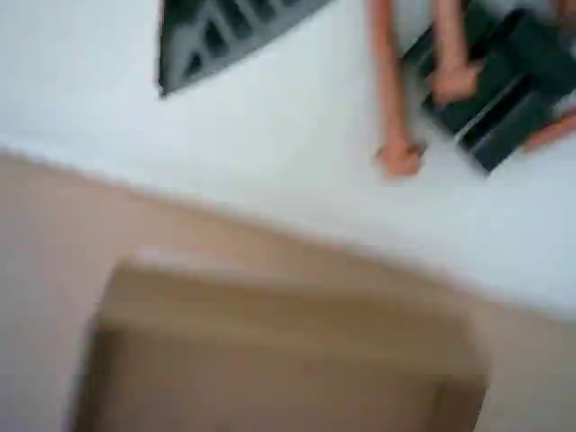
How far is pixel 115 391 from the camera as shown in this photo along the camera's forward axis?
274 millimetres

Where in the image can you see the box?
[269, 359]
